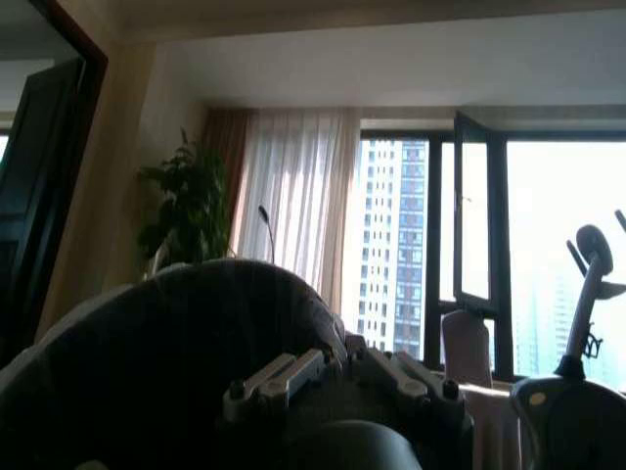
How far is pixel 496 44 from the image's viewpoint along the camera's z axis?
7.317ft

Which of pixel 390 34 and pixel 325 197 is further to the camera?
pixel 325 197

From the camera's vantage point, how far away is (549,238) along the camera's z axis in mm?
2779

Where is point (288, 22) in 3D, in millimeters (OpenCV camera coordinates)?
(-198, -1244, 2399)

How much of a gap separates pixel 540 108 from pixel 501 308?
1.369 metres

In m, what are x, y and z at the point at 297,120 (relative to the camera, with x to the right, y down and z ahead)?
(-0.173, -0.946, 3.337)

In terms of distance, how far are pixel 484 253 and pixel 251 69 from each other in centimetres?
242.4

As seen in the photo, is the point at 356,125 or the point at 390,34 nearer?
the point at 390,34

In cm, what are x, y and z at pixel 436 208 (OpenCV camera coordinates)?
(118.2, -23.7, 305.1)

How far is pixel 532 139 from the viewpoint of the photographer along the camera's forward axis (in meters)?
3.008

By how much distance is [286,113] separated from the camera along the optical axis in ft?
10.943

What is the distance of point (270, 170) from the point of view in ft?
10.759

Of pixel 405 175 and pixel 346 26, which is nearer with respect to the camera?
pixel 346 26

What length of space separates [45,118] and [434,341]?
3.500m

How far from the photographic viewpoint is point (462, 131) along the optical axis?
9.516 ft

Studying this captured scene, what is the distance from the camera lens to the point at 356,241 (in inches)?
121.65

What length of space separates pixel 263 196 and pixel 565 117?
9.251 ft

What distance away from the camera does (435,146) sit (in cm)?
319.6

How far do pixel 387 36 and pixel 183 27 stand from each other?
1669 millimetres

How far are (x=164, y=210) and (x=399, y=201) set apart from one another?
2.114 metres

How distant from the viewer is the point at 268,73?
112.23 inches
